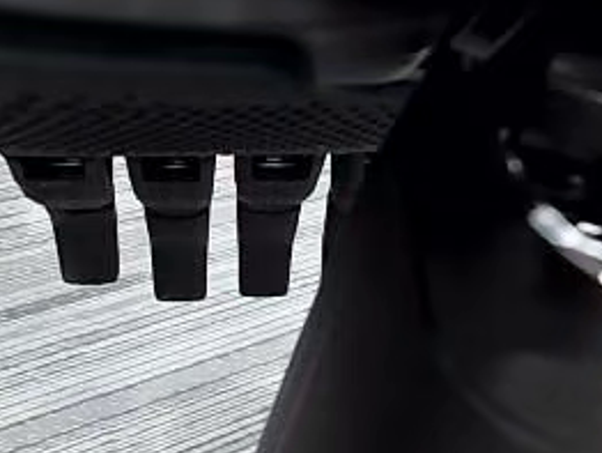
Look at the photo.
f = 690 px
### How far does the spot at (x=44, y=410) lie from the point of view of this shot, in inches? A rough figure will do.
23 in.

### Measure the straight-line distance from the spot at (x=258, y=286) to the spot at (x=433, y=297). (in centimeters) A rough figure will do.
11 cm.

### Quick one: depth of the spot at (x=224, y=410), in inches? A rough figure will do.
24 in.

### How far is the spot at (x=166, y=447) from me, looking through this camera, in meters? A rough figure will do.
0.60 m.

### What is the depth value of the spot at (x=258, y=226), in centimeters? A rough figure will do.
16 cm.

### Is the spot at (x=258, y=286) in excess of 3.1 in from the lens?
Yes.

